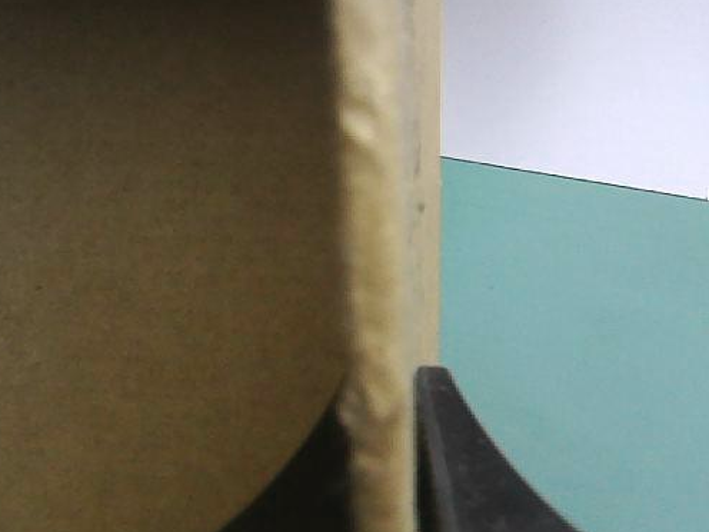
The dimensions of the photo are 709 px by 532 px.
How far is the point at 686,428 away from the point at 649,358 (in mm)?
59

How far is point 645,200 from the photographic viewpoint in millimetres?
648

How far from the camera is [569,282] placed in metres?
0.604

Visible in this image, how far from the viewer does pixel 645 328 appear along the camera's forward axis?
576mm

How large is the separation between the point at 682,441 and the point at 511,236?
21.7 cm

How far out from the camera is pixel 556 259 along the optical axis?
0.618 metres

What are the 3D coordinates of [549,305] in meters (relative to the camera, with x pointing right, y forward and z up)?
(0.165, 0.593, -0.033)

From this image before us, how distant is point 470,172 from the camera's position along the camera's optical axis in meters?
0.681

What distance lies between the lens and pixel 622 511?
499mm

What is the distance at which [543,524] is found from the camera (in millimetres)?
76

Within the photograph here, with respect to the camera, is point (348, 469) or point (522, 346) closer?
point (348, 469)

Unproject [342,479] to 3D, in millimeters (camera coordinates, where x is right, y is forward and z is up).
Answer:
(-1, 85, -25)

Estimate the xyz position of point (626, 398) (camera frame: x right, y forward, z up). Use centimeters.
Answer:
(21.0, 54.4, -10.2)

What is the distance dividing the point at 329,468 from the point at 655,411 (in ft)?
1.683

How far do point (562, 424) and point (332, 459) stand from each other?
0.485 m

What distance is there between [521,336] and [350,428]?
0.502m

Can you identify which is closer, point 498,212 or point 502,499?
point 502,499

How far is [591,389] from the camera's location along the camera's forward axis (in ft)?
1.803

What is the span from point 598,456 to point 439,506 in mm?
485

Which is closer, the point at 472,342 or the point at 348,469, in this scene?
the point at 348,469

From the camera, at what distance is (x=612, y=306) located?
0.588 metres
